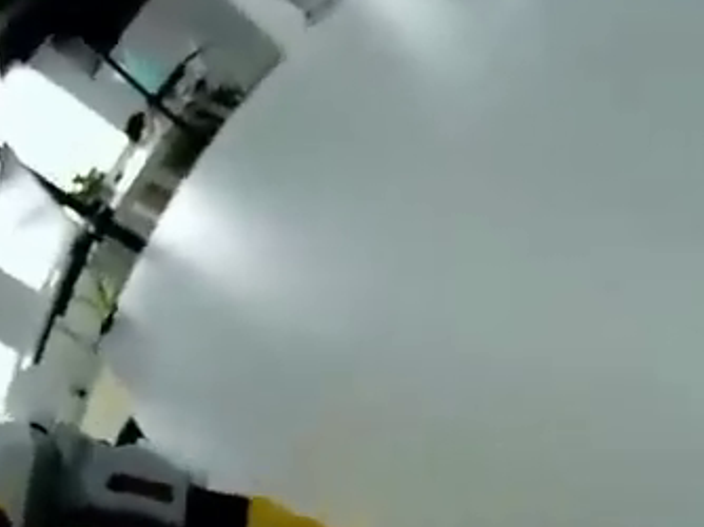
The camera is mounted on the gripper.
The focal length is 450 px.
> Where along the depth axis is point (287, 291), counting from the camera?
294 mm
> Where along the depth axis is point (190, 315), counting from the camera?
405 mm
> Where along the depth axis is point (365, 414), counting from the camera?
191 mm
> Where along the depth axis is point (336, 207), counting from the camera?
311 mm
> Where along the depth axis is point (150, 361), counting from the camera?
432 mm
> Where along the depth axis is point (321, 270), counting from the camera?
279 mm
